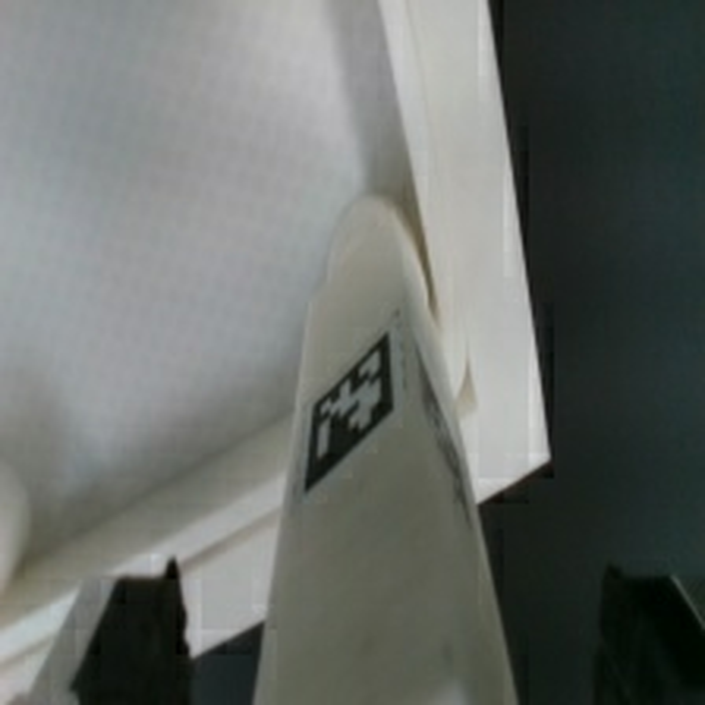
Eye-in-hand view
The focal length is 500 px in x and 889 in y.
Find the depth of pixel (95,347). 18.9 cm
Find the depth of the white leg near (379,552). 7.8 cm
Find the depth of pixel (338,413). 11.0 cm
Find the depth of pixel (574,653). 22.7 cm
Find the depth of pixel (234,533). 18.1 cm
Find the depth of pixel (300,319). 18.8 cm
